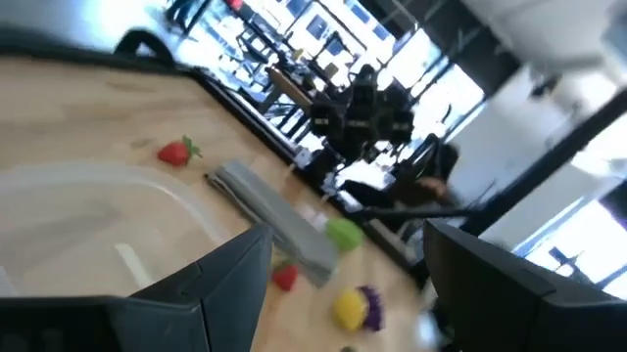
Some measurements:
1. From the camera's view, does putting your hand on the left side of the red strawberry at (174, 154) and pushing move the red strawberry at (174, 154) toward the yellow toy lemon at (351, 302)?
Yes.
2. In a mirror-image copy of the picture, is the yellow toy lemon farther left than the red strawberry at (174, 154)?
Yes.
